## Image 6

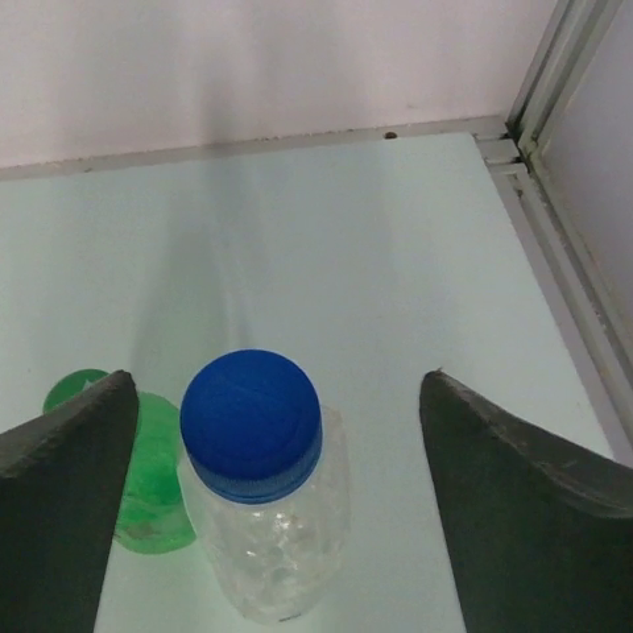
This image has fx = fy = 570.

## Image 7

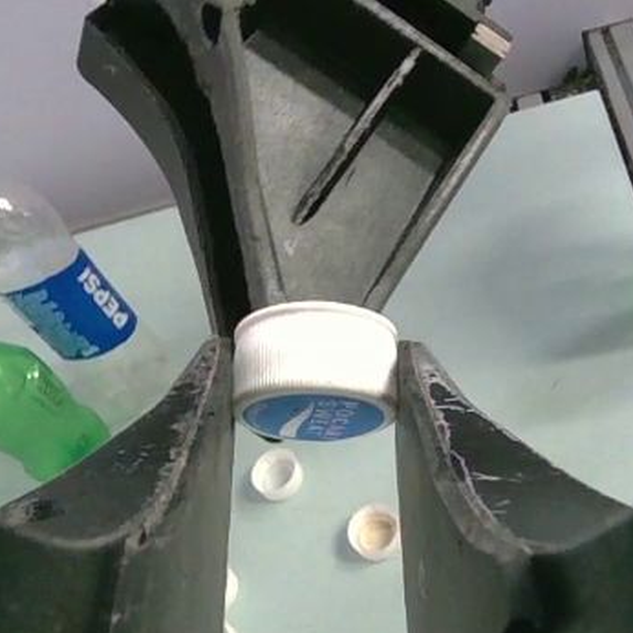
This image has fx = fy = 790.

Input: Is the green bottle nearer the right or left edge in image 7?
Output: Left.
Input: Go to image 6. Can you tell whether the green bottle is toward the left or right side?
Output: Left.
